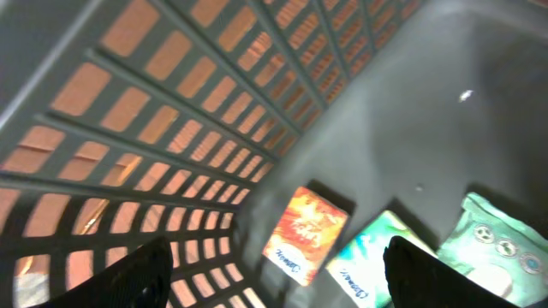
(1) Which side of the orange packet at [312, 221] needs a block so the teal packet at [493, 249] can't slide sideways into it, left or right, from the camera's view?
Solution: right
(2) Suppose a detector swapped the horizontal pixel positions of the orange packet at [312, 221] and the teal packet at [493, 249], with x growing rightward. Would the x-value it gives the teal packet at [493, 249] be too small or too large?
Solution: too small
